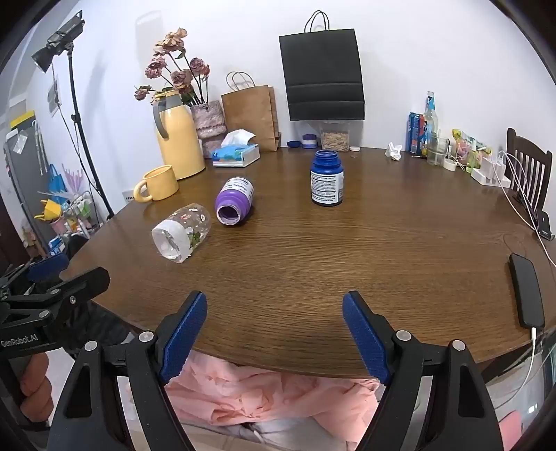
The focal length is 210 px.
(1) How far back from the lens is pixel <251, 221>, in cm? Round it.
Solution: 39cm.
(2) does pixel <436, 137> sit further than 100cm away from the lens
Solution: No.
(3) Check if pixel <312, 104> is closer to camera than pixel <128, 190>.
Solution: Yes.
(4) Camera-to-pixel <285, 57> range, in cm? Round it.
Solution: 51cm.
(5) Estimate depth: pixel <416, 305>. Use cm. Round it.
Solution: 20cm.
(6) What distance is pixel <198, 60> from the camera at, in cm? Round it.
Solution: 51cm.
